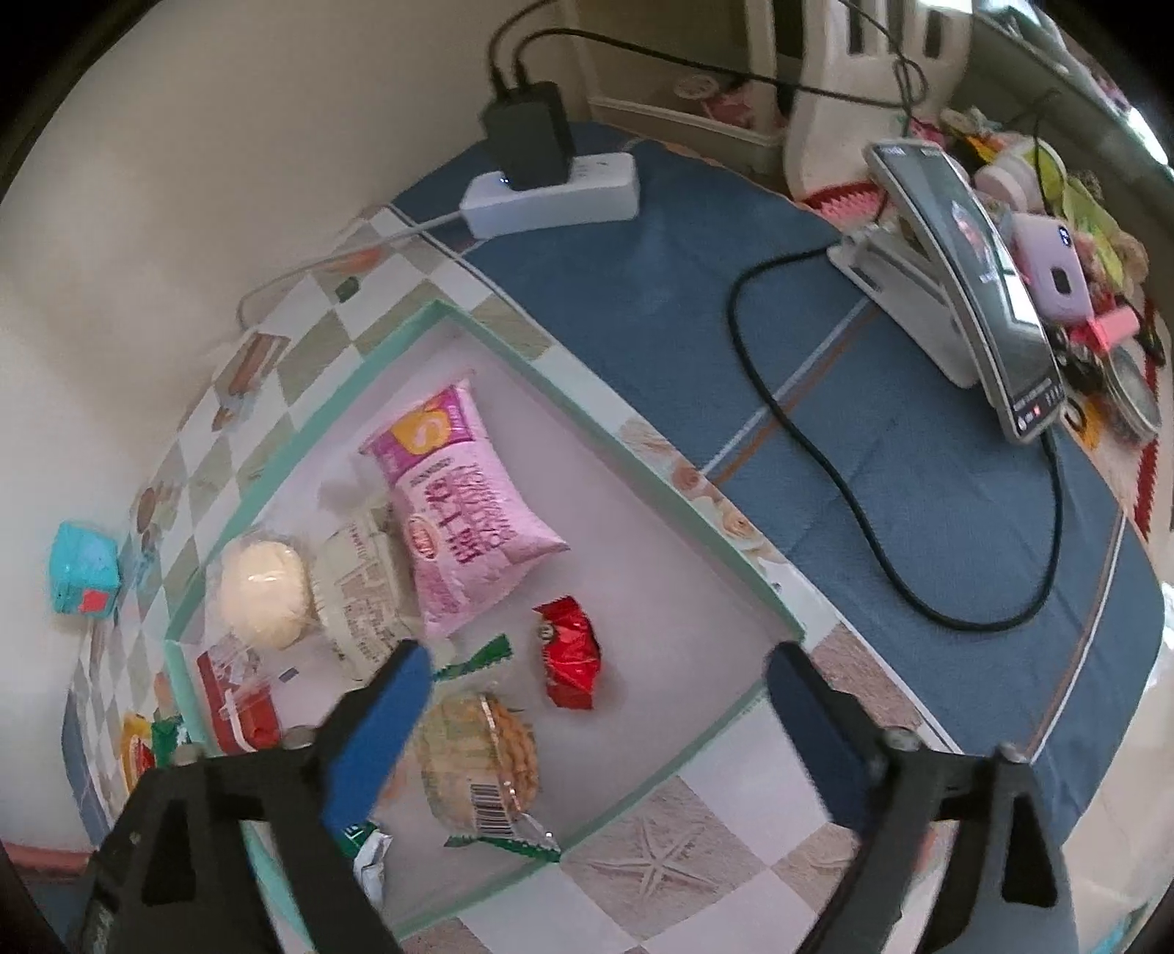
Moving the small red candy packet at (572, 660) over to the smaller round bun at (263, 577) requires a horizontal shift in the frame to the left.
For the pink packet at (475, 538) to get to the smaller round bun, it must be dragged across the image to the left.
